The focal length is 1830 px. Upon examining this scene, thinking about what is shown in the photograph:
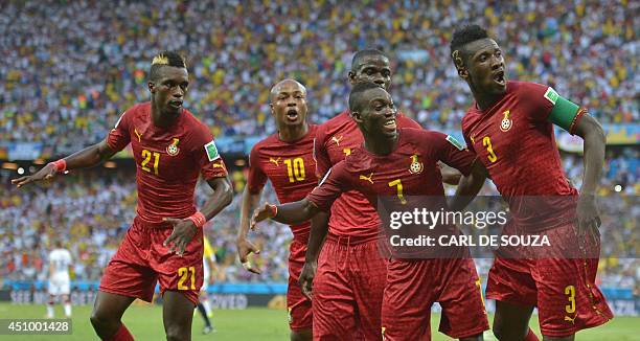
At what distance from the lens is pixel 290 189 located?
708 inches

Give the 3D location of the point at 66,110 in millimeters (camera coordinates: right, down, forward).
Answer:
(-8941, -2120, 64562)

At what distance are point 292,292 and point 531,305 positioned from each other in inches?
164

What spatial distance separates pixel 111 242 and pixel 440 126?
1151 centimetres

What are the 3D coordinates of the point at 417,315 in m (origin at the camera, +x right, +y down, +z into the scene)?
(0.70, 1.04, 13.18)

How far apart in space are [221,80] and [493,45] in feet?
170

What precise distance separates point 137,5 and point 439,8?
1354cm

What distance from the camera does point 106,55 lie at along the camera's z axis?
223 feet

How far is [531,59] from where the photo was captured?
57937 millimetres

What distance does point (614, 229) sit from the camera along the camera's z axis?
30391mm

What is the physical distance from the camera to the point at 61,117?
6431 centimetres

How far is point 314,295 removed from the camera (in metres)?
14.9

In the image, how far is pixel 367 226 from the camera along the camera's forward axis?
14945 millimetres

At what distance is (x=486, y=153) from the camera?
13.3 metres

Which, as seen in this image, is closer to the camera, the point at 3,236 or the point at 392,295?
the point at 392,295

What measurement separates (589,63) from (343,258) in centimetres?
4260

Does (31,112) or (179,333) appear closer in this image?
(179,333)

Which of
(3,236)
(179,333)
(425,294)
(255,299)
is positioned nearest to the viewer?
(425,294)

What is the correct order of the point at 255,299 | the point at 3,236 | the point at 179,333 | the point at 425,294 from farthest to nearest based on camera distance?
the point at 3,236
the point at 255,299
the point at 179,333
the point at 425,294

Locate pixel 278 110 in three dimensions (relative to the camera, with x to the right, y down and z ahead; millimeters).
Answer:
(-407, -593, 18062)

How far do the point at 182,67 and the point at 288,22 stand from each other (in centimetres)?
4995

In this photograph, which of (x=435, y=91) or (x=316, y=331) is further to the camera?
(x=435, y=91)

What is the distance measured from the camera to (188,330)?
52.5 feet
